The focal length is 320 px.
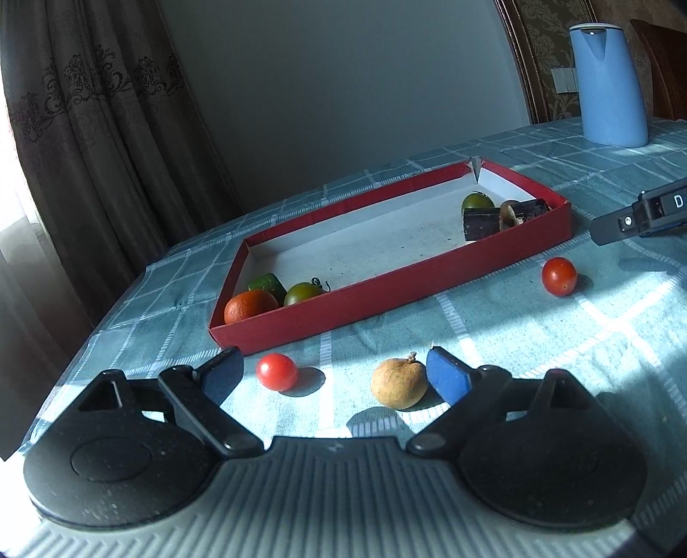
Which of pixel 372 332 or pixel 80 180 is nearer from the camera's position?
pixel 372 332

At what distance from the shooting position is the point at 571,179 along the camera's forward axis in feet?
1.035

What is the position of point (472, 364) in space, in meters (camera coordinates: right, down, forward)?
(0.079, 0.053, 0.169)

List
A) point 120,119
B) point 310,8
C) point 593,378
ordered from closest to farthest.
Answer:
point 593,378
point 120,119
point 310,8

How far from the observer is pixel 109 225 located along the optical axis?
756 mm

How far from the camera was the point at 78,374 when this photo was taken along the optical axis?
12.32 inches

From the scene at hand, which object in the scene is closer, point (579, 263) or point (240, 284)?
point (579, 263)

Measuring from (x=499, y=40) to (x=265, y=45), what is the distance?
0.892 m

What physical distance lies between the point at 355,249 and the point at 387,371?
197 mm

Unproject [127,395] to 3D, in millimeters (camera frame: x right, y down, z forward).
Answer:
(-60, 36, 74)

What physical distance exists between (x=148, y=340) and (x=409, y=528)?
37.3 centimetres

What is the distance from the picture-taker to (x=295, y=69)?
1.047m

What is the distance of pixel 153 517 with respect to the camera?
3.5 cm

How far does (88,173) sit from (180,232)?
39.0 centimetres

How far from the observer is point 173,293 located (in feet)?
1.383

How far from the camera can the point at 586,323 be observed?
0.153m

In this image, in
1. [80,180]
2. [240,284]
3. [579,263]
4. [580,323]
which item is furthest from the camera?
[80,180]

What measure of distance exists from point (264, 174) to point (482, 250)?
48.14 inches

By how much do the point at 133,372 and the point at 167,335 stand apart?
60 mm

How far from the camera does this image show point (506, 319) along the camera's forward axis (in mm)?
187

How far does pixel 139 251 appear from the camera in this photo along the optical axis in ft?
2.664

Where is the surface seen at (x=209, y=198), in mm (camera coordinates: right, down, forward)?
(-510, -304, 1201)

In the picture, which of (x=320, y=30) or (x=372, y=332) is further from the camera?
(x=320, y=30)
